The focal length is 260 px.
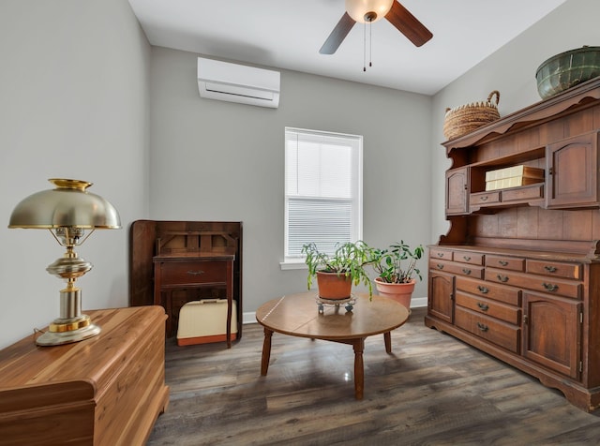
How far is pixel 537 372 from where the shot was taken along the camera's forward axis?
69.7 inches

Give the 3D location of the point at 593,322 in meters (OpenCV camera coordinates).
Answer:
(1.75, 0.60, 1.54)

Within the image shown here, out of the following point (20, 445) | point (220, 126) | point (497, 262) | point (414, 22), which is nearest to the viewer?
point (20, 445)

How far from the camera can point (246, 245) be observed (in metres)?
2.88

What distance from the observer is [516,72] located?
250 centimetres

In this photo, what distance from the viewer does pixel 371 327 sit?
59.7 inches

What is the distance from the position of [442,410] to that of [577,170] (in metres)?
1.75

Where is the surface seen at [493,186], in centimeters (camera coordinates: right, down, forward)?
(172, -32, 230)

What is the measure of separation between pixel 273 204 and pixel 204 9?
184cm

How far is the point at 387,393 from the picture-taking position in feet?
5.40

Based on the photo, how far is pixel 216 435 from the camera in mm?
1314

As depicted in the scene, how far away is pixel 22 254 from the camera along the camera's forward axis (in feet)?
3.49

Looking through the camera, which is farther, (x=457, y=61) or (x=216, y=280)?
(x=457, y=61)

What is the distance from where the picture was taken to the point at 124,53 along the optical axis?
200 cm

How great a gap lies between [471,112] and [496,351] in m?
2.14

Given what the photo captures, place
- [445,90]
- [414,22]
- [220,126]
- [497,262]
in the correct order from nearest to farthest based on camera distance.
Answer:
[414,22], [497,262], [220,126], [445,90]

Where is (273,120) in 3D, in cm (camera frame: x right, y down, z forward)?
(-30, -116, 293)

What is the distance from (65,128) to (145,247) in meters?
1.30

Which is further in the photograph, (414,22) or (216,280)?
(216,280)

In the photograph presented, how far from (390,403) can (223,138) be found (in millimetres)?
2717

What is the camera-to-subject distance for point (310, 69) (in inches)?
117

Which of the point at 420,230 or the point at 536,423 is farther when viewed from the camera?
the point at 420,230

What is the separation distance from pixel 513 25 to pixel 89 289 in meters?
3.98
